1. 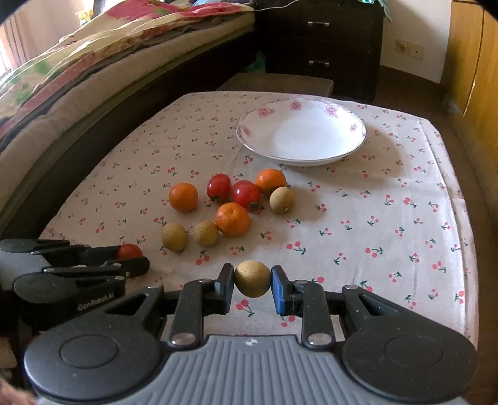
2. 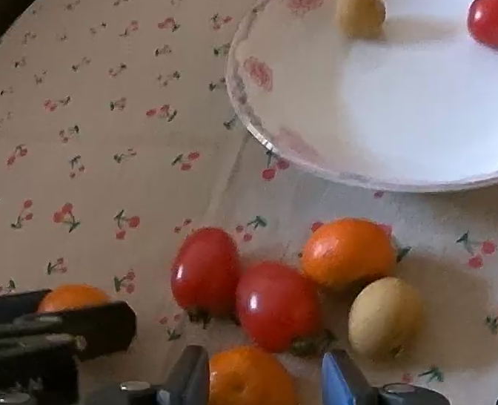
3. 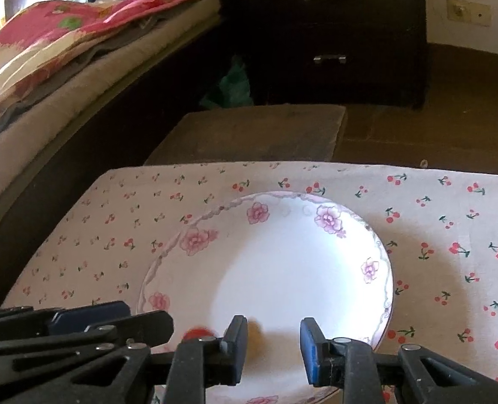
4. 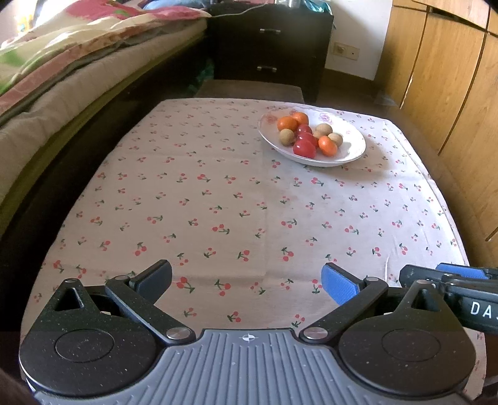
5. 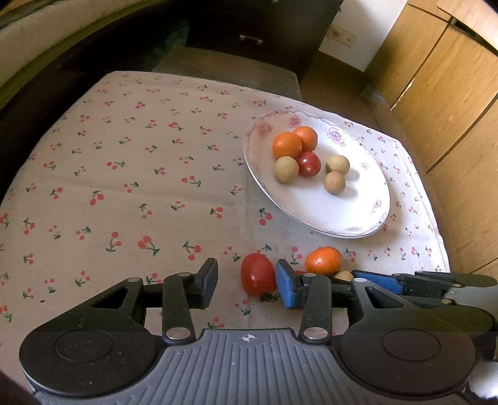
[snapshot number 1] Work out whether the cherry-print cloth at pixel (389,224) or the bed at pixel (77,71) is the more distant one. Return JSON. {"estimate": "bed"}
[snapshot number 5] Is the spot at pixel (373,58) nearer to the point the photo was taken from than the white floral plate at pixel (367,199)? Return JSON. {"estimate": false}
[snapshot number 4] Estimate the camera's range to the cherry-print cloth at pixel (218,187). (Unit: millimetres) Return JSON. {"estimate_mm": 310}
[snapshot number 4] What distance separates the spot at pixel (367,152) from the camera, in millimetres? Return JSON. {"estimate_mm": 392}
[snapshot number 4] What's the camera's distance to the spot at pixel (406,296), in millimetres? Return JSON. {"estimate_mm": 72}
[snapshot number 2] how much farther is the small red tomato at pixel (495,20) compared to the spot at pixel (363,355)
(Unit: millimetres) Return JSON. {"estimate_mm": 46}
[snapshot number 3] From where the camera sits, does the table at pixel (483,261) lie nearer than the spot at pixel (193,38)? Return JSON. {"estimate": true}
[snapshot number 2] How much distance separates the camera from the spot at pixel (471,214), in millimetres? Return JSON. {"estimate_mm": 216}
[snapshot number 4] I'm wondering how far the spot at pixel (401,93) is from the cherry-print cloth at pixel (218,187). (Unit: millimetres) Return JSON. {"estimate_mm": 1249}
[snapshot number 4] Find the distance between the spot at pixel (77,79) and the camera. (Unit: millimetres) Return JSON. {"estimate_mm": 250}
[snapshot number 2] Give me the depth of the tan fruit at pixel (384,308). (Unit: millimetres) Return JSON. {"estimate_mm": 182}
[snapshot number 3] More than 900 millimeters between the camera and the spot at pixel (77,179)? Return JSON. {"estimate": false}
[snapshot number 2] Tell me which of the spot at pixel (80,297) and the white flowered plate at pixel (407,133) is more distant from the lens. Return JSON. {"estimate": "white flowered plate at pixel (407,133)"}
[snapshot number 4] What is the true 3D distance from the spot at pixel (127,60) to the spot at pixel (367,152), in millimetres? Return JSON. {"estimate_mm": 521}
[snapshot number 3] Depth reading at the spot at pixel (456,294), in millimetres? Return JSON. {"estimate_mm": 193}
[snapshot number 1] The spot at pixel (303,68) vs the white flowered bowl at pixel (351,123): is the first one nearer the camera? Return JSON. {"estimate": false}
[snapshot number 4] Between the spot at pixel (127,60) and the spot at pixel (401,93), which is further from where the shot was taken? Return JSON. {"estimate": "spot at pixel (401,93)"}
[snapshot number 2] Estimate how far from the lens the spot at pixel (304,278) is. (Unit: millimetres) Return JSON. {"estimate_mm": 201}
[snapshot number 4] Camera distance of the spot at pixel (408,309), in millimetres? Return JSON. {"estimate_mm": 63}
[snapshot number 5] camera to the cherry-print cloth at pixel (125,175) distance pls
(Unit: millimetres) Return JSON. {"estimate_mm": 205}
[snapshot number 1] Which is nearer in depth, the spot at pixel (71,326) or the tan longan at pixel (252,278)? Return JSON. {"estimate": "spot at pixel (71,326)"}
